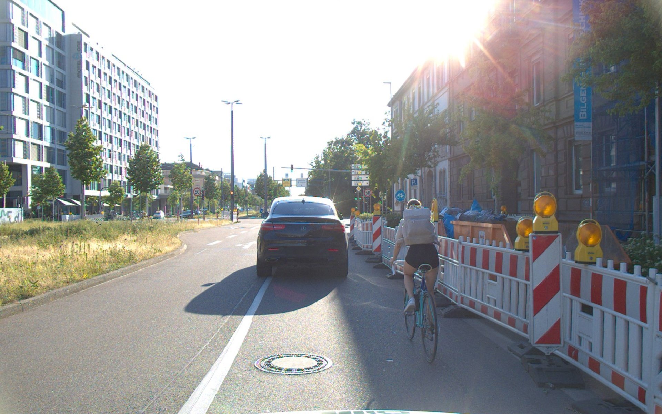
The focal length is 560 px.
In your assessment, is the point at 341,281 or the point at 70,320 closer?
the point at 70,320

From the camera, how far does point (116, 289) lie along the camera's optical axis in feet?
32.9

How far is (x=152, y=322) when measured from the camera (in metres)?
7.37

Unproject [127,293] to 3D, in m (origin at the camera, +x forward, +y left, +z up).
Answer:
(9.68, 3.63, -1.48)

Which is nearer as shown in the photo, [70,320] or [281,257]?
[70,320]

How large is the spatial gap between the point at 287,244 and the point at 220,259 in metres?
5.35

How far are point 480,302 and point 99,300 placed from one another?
6.00 m

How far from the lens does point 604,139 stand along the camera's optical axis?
18.5 metres

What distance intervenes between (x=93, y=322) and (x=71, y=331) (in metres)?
0.61

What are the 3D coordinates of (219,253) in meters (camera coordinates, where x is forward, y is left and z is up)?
(18.43, 3.87, -1.56)

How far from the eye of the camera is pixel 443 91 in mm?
38800

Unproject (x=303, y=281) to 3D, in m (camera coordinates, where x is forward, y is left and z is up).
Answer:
(11.48, 0.67, -1.53)

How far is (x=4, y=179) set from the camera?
45.8 meters

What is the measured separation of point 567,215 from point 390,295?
13347 mm

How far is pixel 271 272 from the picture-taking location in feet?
40.5

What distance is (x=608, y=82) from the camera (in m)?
9.76

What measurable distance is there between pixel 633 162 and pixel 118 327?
12.4m

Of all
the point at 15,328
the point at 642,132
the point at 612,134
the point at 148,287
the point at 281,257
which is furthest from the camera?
the point at 612,134

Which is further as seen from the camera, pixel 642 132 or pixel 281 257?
pixel 642 132

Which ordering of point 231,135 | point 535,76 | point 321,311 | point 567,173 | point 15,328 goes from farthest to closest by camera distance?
point 231,135 → point 535,76 → point 567,173 → point 321,311 → point 15,328

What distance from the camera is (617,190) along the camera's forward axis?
14.6m

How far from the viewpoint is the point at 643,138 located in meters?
13.5

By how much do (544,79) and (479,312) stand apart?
1738 cm
